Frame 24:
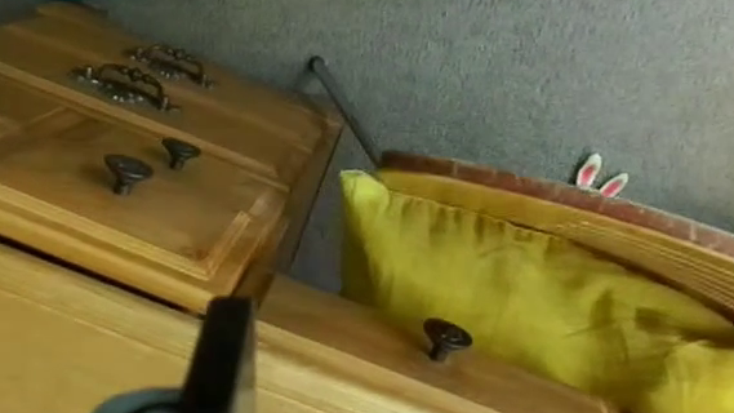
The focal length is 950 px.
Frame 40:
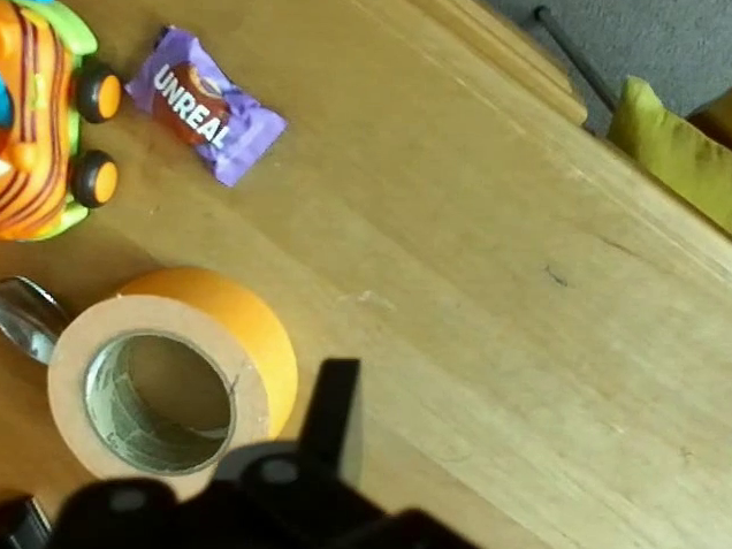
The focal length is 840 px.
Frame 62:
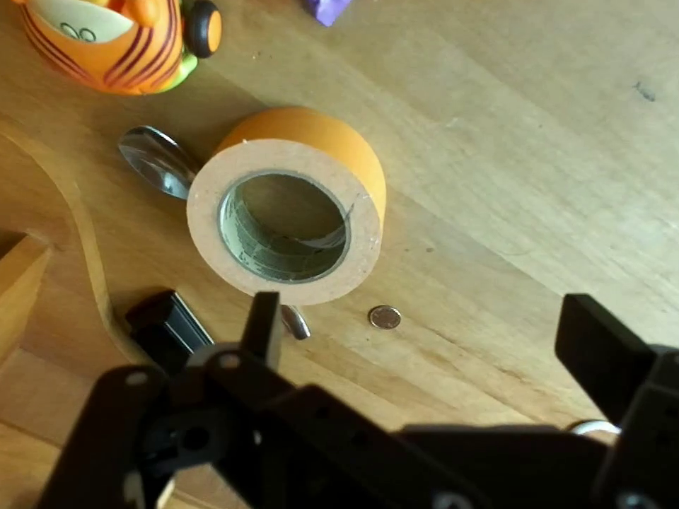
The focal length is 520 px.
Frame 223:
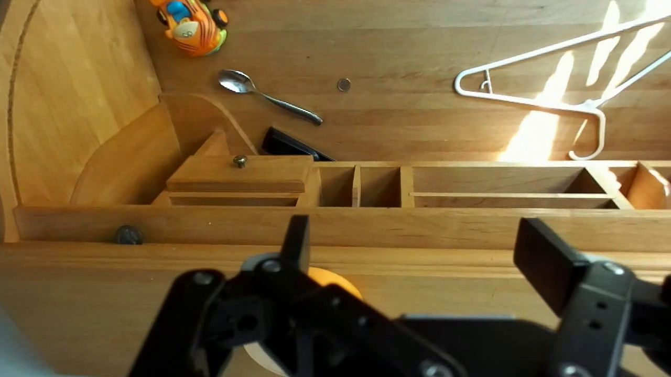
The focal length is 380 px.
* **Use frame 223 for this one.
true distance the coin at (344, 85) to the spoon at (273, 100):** 13.9 cm
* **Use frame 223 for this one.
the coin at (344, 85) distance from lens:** 70.8 cm
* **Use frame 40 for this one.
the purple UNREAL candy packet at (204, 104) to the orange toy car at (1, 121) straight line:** 9.1 cm
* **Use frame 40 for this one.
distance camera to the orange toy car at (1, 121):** 40.5 cm
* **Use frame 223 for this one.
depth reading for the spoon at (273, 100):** 73.4 cm
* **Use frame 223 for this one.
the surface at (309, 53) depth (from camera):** 68.2 cm
